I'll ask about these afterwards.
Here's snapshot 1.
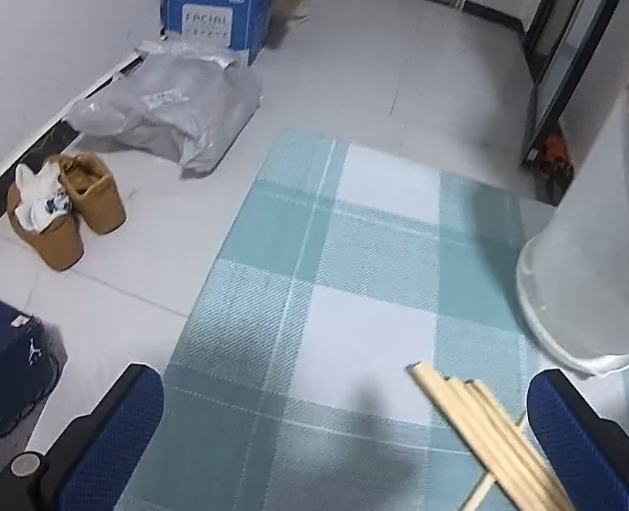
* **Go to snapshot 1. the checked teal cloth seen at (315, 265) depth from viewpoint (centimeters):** 26.2
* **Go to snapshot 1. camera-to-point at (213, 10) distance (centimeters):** 107.4
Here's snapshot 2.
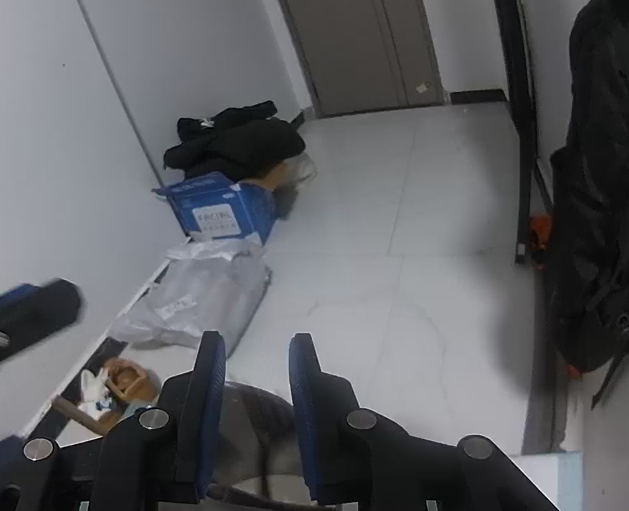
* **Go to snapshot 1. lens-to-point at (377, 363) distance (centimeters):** 22.7
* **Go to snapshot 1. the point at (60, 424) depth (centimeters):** 53.9
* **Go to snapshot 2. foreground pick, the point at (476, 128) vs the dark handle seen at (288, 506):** dark handle seen at (288, 506)
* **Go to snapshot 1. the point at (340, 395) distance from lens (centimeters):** 21.3
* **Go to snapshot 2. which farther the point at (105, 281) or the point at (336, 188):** point at (336, 188)
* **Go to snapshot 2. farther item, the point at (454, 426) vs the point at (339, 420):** point at (454, 426)
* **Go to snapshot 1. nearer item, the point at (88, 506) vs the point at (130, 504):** point at (88, 506)
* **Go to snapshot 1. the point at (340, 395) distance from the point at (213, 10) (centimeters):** 119.1
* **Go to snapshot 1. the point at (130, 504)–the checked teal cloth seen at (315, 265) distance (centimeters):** 17.0
